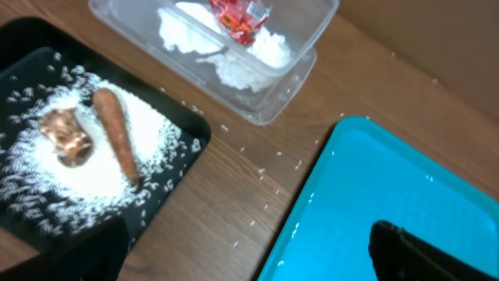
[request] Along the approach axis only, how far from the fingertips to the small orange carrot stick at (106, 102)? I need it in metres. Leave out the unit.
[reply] 0.204
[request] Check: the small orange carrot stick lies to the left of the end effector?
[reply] yes
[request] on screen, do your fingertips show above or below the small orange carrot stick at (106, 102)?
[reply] below
